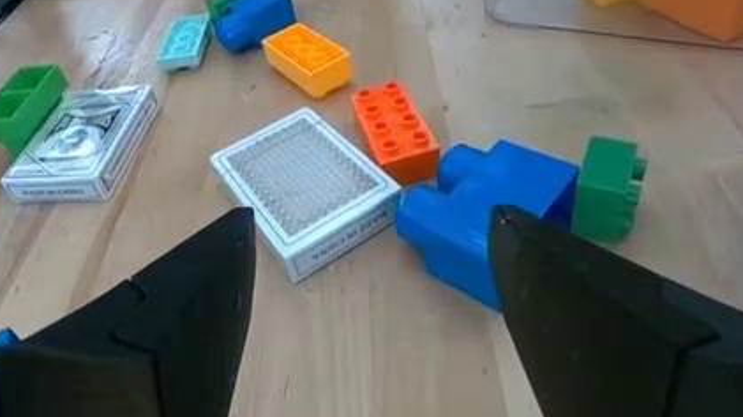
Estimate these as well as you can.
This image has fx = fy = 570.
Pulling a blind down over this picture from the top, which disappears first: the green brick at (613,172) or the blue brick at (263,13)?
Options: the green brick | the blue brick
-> the blue brick
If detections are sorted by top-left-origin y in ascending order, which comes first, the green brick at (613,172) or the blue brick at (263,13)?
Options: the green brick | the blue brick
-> the blue brick
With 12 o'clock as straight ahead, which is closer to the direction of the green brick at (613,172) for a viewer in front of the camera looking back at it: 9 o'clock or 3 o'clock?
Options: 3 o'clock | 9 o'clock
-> 9 o'clock
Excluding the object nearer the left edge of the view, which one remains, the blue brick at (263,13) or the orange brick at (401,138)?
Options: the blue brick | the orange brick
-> the orange brick
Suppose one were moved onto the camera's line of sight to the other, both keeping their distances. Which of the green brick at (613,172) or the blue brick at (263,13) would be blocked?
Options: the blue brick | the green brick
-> the blue brick
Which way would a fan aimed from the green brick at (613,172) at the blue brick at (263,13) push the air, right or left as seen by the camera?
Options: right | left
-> left
